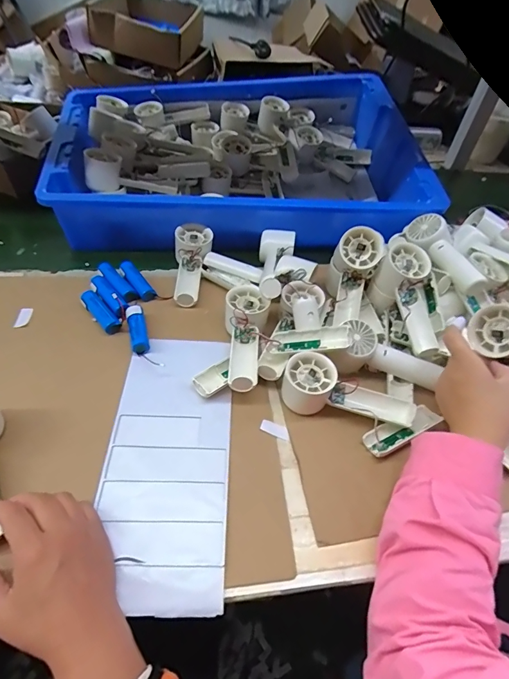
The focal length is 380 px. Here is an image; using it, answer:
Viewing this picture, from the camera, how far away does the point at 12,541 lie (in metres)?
0.29

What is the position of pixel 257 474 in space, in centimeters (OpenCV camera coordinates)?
(0.3, 14.2, 39.8)

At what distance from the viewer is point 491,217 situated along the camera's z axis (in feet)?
2.00

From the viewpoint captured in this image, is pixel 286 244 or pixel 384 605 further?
pixel 286 244

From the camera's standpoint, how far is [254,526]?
1.202 ft

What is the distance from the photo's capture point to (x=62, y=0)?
2.05 meters

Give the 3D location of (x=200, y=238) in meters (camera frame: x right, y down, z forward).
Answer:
(-0.085, -0.161, 0.600)

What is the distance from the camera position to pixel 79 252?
24.89 inches

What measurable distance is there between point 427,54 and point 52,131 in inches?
35.00

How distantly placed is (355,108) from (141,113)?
45.7 cm

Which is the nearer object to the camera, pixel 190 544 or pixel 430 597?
pixel 430 597

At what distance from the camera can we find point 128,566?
33.4 cm

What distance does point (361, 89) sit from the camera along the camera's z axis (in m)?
0.80

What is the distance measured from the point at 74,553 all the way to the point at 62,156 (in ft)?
1.92

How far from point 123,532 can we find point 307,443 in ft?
0.68

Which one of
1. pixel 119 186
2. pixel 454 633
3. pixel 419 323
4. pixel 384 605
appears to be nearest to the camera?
pixel 454 633

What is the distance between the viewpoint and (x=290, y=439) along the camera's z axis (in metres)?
0.43

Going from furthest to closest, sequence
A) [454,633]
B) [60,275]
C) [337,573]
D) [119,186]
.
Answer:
[119,186]
[60,275]
[337,573]
[454,633]

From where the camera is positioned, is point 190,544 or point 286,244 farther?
point 286,244

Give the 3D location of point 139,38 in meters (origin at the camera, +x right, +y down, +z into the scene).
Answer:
(-0.236, -0.619, 0.777)

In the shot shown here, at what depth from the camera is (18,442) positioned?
0.42 m

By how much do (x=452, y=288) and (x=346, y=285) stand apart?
147 mm

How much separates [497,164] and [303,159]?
24.18 inches
